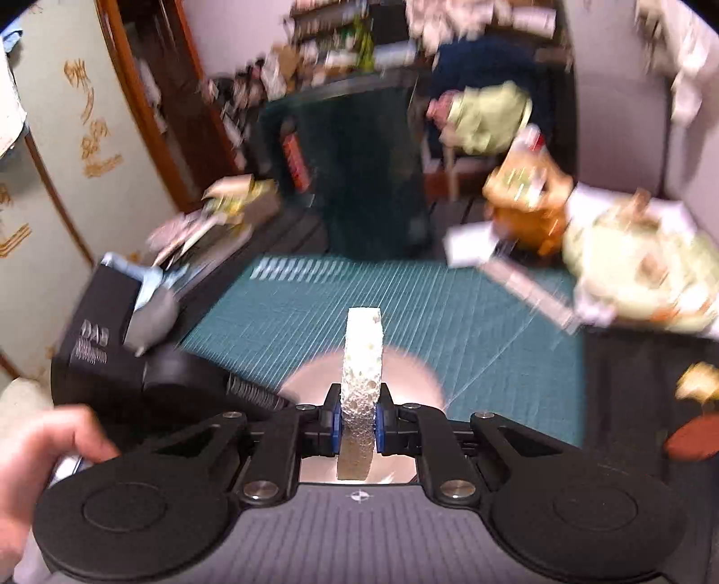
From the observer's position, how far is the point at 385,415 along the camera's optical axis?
9.7 centimetres

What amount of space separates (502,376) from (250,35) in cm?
264.6

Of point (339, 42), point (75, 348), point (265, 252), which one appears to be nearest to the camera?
point (75, 348)

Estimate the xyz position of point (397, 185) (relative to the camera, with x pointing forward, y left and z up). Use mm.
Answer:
(373, -42, 150)

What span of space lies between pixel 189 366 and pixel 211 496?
99 millimetres

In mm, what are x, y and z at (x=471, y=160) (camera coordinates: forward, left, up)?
(1312, -489, 675)

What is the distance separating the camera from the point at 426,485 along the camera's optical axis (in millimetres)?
56

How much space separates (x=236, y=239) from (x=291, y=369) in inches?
14.03

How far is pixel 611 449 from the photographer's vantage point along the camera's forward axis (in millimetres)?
180

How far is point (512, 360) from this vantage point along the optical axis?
26.6cm

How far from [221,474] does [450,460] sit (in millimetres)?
49

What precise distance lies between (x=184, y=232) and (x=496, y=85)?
1.176 metres

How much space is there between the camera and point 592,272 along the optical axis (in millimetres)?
287

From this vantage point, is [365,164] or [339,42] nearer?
[365,164]

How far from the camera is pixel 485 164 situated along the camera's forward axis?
1327 mm

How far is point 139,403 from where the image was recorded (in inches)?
5.04

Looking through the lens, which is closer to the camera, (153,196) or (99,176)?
(99,176)

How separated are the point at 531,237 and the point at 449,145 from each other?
90.3 cm

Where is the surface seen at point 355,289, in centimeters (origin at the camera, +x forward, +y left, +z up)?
(39.3, 0.7, 2.7)

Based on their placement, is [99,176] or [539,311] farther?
[99,176]

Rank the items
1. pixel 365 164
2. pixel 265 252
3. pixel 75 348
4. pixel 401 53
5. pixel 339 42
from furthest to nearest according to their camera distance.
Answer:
pixel 339 42, pixel 401 53, pixel 265 252, pixel 365 164, pixel 75 348

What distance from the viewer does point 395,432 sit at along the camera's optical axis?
88mm

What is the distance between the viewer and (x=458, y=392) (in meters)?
0.258
